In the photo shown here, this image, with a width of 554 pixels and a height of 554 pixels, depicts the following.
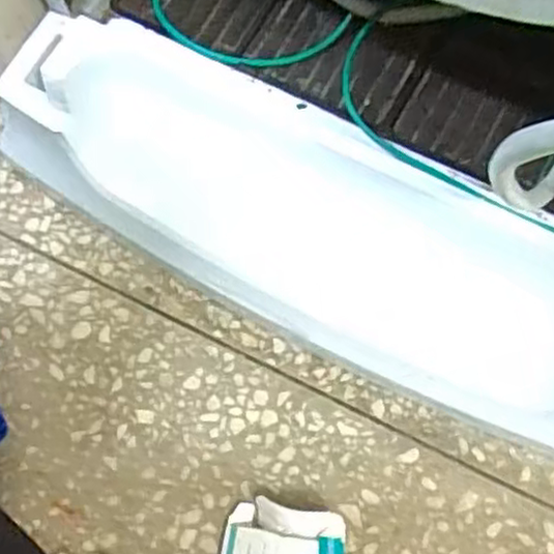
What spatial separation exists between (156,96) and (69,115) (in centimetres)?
6.4

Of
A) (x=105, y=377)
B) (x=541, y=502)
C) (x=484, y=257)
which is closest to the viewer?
(x=484, y=257)

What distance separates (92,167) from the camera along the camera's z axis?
0.481m

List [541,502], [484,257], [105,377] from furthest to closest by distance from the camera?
[105,377]
[541,502]
[484,257]

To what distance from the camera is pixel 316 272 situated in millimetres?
459

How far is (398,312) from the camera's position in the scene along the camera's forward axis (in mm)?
452

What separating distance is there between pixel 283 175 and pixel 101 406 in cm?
20.4

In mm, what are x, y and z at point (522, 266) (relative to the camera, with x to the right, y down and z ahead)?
(141, -6, 415)

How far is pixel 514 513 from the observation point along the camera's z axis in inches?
18.23

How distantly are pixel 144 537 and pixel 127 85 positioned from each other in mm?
285

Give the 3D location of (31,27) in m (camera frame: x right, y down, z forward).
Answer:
(-0.158, -0.160, 0.495)

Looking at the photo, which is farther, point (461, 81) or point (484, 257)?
point (461, 81)

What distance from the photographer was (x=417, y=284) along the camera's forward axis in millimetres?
443

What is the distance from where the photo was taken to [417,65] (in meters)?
0.493

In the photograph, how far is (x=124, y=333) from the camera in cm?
52.1

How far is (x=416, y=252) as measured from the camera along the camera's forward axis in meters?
0.436

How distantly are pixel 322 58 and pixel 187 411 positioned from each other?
0.256 m

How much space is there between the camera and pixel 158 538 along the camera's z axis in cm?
47.5

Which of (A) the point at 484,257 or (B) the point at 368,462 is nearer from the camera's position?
(A) the point at 484,257

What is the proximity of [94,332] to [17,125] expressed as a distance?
146 mm

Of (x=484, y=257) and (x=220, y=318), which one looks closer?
(x=484, y=257)

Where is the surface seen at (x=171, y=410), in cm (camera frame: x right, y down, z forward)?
(-7.2, 9.2, 50.2)

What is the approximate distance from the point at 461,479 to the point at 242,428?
0.493 feet
